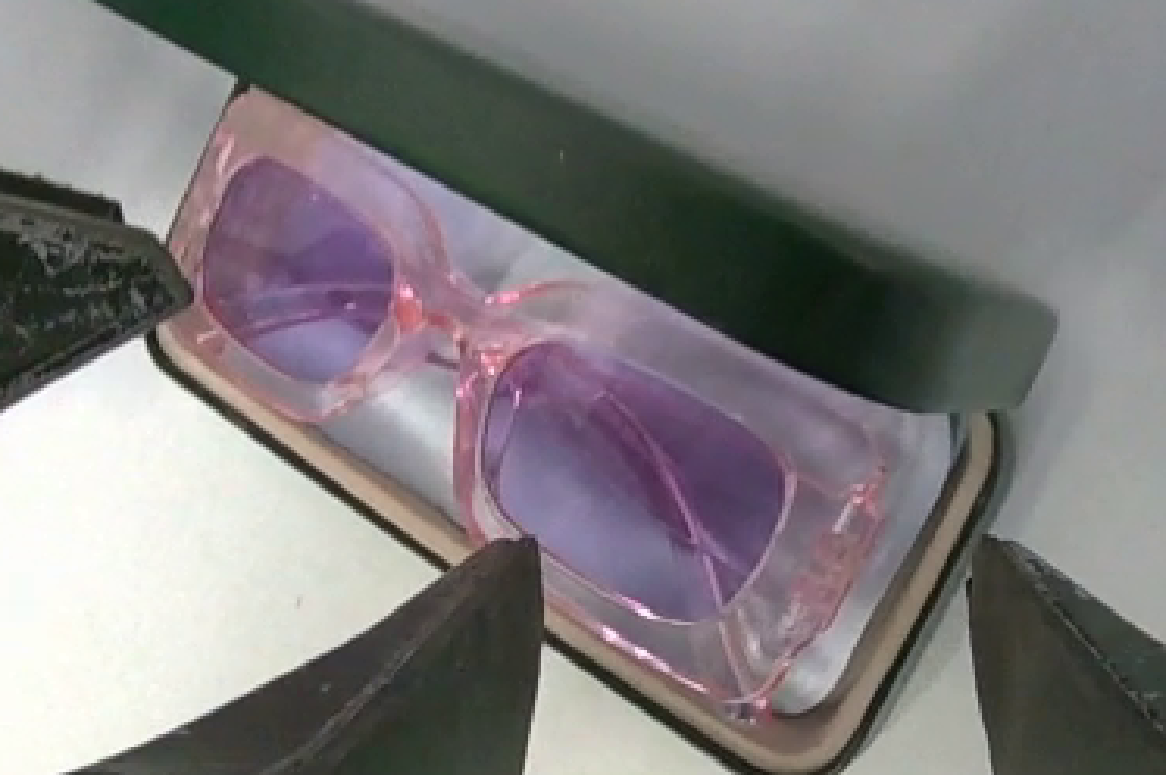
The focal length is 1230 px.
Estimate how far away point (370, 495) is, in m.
0.221
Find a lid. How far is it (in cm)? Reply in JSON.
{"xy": [876, 320], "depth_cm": 11.3}
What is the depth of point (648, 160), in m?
0.117
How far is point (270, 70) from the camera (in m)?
0.137
